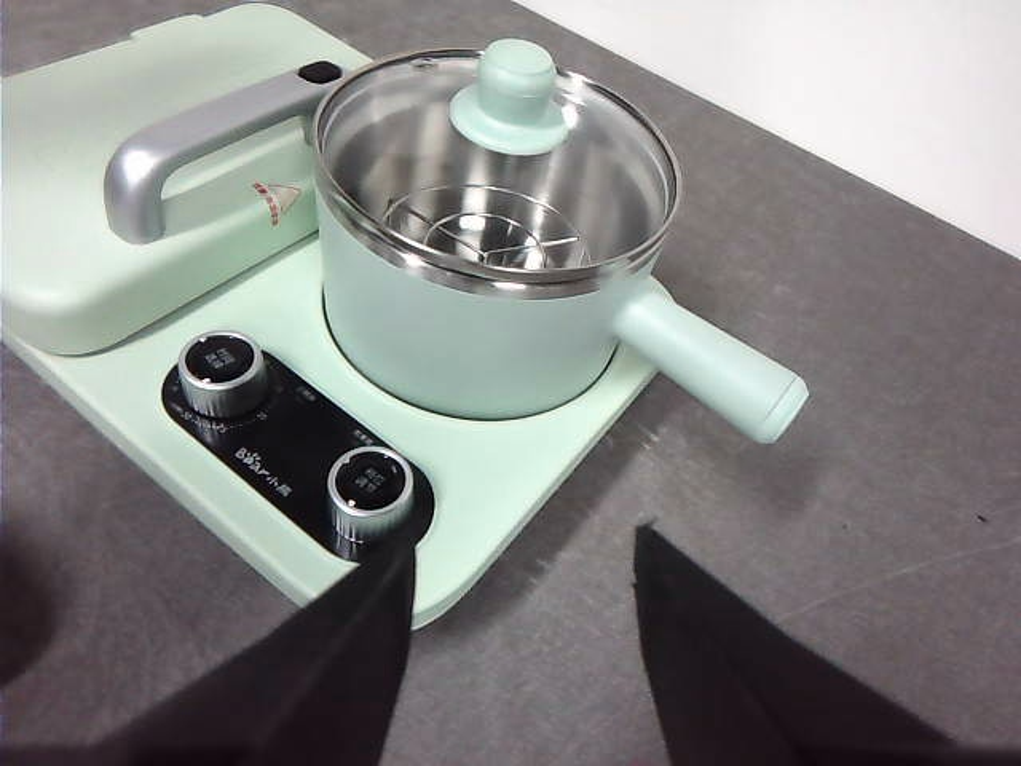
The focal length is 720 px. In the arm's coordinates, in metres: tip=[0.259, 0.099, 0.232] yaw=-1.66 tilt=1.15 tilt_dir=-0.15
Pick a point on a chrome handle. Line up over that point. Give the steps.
Chrome handle: at (168, 144)
Where the gripper would land: below the image
Offset right in the image ~ -0.144 m
Offset up in the image ~ 0.219 m
Image right, in the arm's axes = (cos(yaw), sin(yaw)) = (cos(-1.66), sin(-1.66)) = (-0.089, -0.996)
Image up, in the arm's axes = (-sin(yaw), cos(yaw)) = (0.996, -0.089)
Move = offset right * image right + offset up * image up = -0.144 * (-0.089, -0.996) + 0.219 * (0.996, -0.089) = (0.231, 0.124) m
New position = tip + move = (0.259, 0.099) + (0.231, 0.124) = (0.490, 0.223) m
Distance to move = sqrt(0.231**2 + 0.124**2) = 0.262 m
Lined up to begin with (within 0.02 m)? 0.262 >= 0.02, so no
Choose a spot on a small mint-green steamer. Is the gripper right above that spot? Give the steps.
Small mint-green steamer: at (498, 195)
Where the gripper would land: below the image
Offset right in the image ~ -0.001 m
Offset up in the image ~ 0.258 m
Image right, in the arm's axes = (cos(yaw), sin(yaw)) = (cos(-1.66), sin(-1.66)) = (-0.089, -0.996)
Image up, in the arm's axes = (-sin(yaw), cos(yaw)) = (0.996, -0.089)
Move = offset right * image right + offset up * image up = -0.001 * (-0.089, -0.996) + 0.258 * (0.996, -0.089) = (0.257, -0.022) m
New position = tip + move = (0.259, 0.099) + (0.257, -0.022) = (0.516, 0.077) m
Distance to move = sqrt(0.257**2 + (-0.022)**2) = 0.258 m
Lined up (within 0.02 m)? 0.258 >= 0.02, so no
